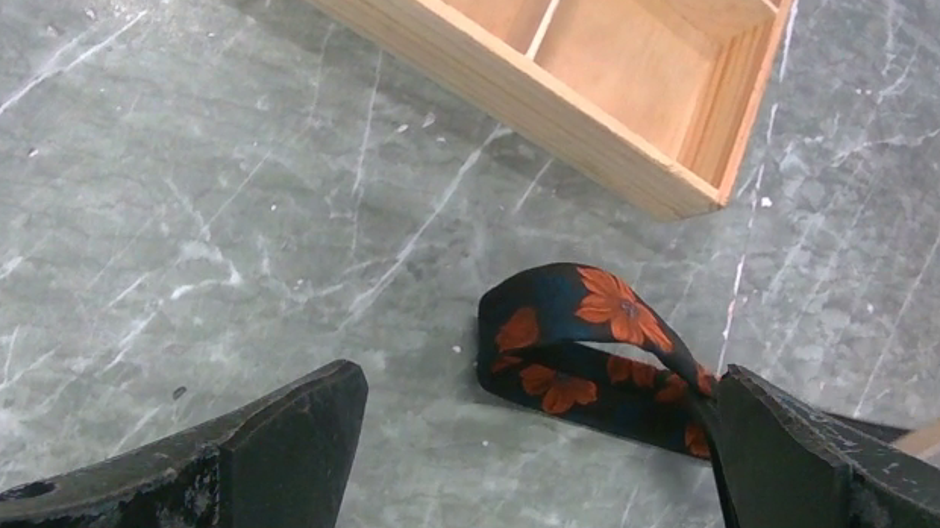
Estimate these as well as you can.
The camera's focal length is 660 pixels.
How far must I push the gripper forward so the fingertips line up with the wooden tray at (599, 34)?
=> About 0.232 meters
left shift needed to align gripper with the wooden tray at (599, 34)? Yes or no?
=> No
